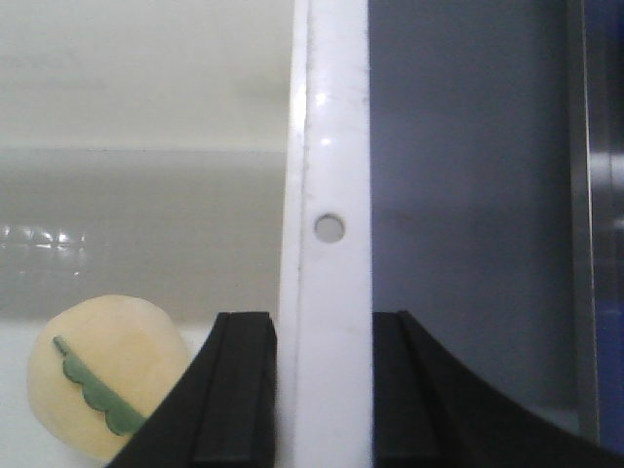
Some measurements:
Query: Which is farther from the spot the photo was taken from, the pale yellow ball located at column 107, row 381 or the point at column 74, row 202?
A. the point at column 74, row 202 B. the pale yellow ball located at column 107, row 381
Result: A. the point at column 74, row 202
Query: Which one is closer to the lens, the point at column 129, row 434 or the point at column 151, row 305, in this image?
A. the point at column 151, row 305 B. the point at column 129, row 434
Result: B. the point at column 129, row 434
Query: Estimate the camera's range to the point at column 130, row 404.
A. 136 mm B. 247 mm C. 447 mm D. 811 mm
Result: B. 247 mm
